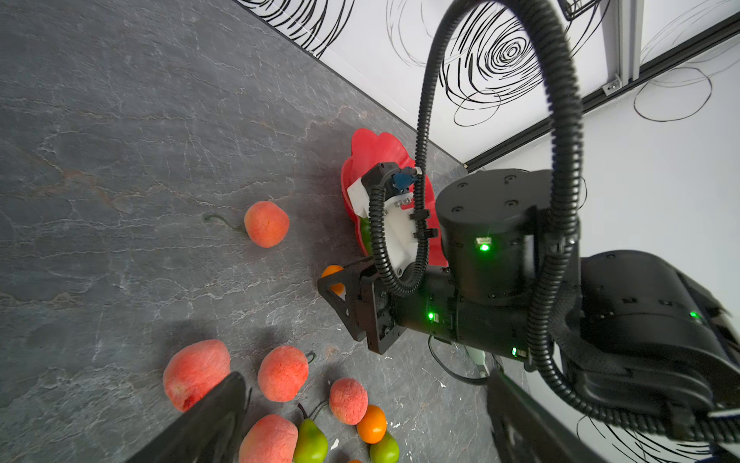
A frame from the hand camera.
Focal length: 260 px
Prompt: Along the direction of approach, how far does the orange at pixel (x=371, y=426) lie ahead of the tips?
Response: About 9.8cm.

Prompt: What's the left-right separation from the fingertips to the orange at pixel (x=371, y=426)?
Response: 0.6cm to the right.

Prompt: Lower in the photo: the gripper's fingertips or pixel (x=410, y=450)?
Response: Pixel (x=410, y=450).

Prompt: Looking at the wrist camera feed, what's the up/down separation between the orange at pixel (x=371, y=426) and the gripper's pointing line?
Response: 20.4cm down.

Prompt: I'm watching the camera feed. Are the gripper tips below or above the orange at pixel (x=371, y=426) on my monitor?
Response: Above.

